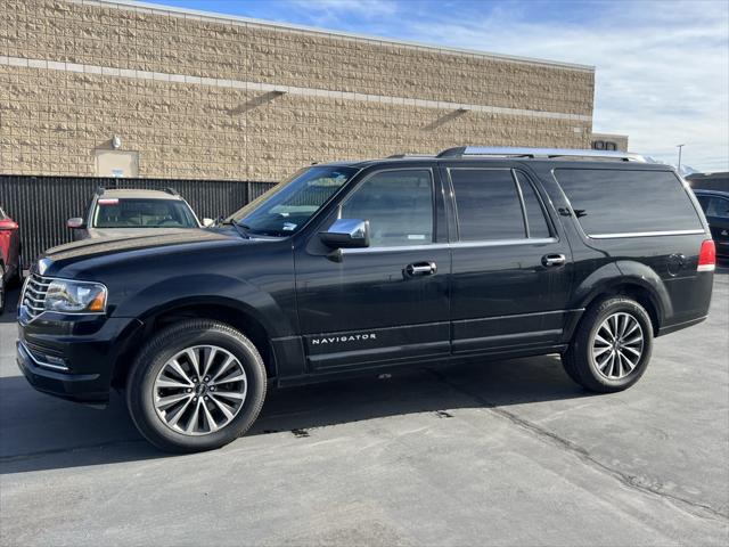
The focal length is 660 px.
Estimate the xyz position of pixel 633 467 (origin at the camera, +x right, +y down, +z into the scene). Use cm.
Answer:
(172, 124, 422)

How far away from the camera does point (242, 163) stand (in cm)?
2278

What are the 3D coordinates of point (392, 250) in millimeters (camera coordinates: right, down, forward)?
(201, -168, 4750)

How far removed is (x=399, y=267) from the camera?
187 inches

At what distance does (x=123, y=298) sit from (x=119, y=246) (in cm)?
67

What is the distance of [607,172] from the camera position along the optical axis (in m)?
5.85

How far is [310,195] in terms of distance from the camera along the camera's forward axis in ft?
16.9

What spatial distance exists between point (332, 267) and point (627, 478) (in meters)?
2.31

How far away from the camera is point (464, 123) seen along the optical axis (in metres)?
26.8

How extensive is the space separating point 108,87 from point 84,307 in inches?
730

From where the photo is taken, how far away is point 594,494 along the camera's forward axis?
3.82 metres

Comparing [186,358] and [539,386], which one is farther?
[539,386]

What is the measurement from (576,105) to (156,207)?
78.9ft

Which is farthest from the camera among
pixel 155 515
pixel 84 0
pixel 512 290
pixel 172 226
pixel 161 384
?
pixel 84 0

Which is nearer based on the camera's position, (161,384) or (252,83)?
(161,384)

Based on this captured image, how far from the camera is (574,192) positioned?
221 inches

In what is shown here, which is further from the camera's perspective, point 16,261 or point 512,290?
point 16,261

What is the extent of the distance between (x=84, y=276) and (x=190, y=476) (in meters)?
1.39

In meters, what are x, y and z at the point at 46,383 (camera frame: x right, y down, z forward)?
(-2.02, 0.70, 4.18)

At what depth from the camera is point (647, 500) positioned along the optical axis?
3.76m

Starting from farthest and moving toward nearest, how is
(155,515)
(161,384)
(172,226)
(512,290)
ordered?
(172,226), (512,290), (161,384), (155,515)

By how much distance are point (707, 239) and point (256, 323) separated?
4.35 metres

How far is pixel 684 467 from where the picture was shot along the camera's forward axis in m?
4.25
